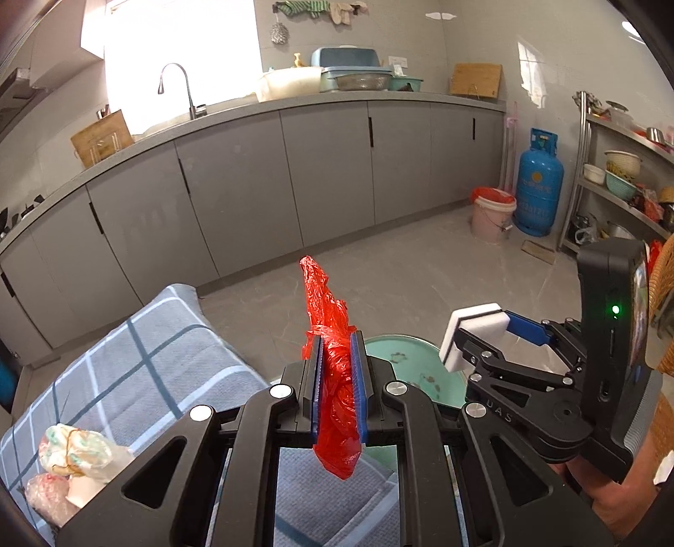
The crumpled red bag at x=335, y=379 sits 4.3 inches from the camera.
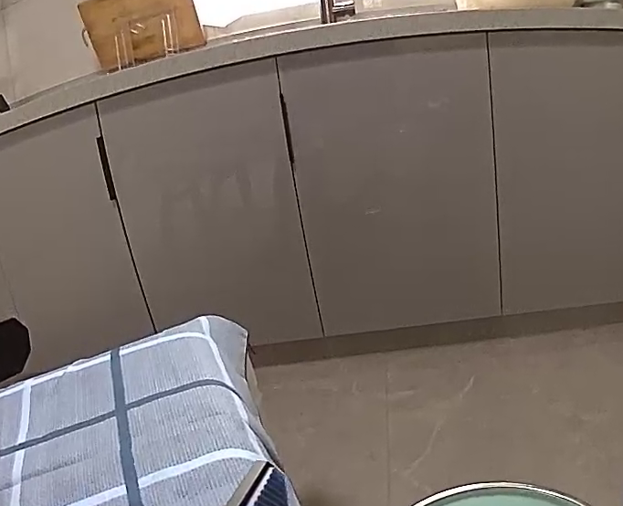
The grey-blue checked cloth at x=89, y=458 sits 15.8 inches from the camera.
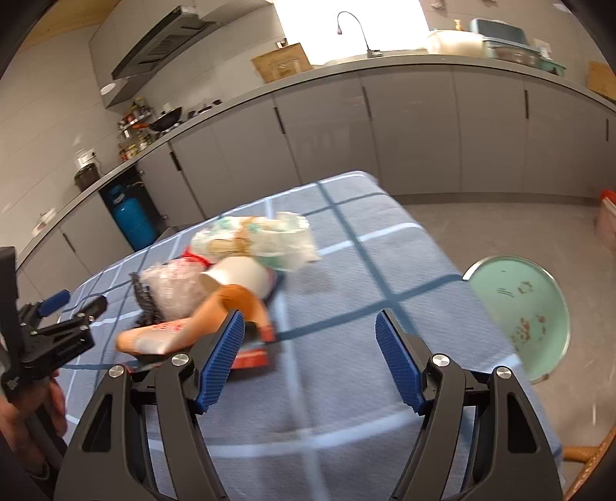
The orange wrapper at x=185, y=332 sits 6.2 inches from the camera.
